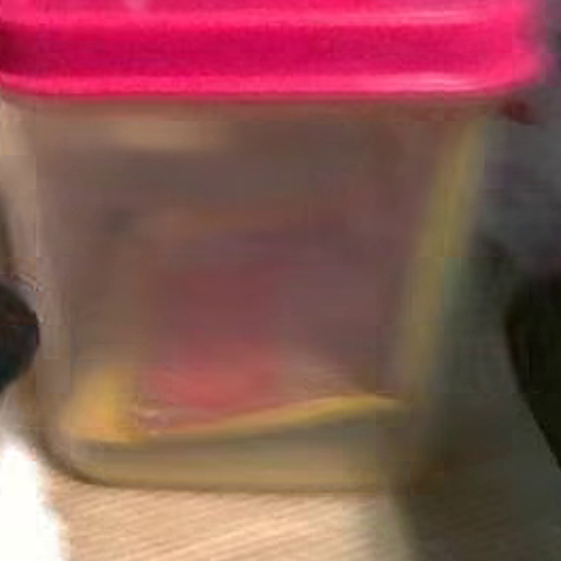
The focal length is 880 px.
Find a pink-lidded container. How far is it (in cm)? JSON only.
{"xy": [241, 90], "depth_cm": 9.0}
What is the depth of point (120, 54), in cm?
9.2
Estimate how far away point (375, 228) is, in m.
0.103
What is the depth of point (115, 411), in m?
0.121
